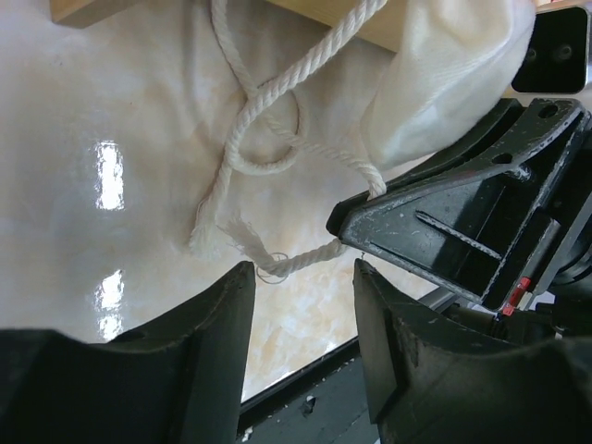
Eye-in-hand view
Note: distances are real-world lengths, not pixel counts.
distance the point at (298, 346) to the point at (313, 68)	19.9 centimetres.
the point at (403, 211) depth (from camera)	15.1 centimetres.
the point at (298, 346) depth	26.0 centimetres.
